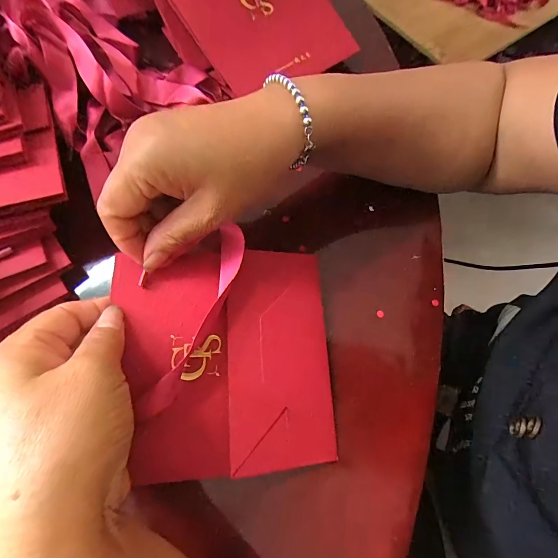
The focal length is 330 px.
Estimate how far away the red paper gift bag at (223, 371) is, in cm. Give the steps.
Opposite edges: (225, 224), (251, 476)
True span ≈ 16.0 cm
Span in pixels = √((251 - 225)² + (476 - 224)²) = 253 px
Distance = focal length · true span / span in pixels = 330 · 16.0 / 253 = 20.9 cm
